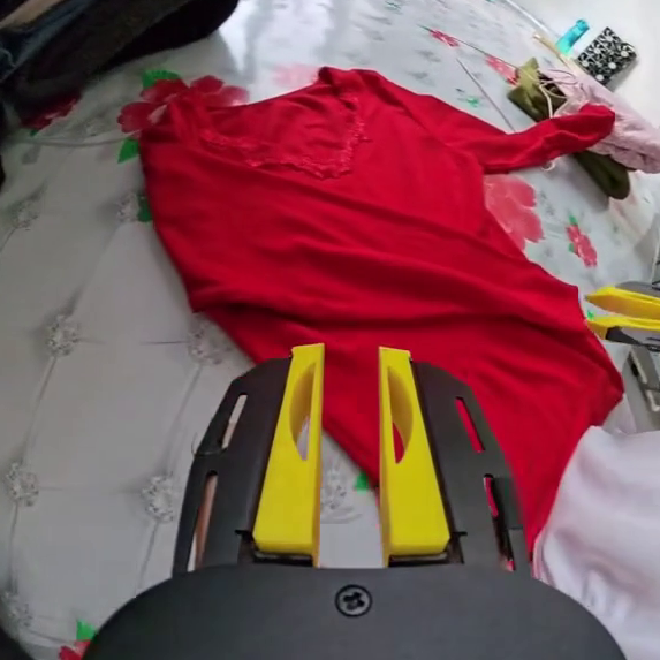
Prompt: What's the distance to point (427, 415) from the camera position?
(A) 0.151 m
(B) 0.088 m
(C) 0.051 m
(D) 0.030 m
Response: (B) 0.088 m

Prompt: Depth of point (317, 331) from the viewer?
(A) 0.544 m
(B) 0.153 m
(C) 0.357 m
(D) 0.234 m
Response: (D) 0.234 m

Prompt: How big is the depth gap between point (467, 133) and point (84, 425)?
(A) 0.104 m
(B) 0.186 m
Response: (B) 0.186 m

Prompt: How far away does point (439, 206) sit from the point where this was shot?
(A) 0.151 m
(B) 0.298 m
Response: (B) 0.298 m

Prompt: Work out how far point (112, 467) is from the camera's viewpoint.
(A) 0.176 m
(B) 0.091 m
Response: (A) 0.176 m

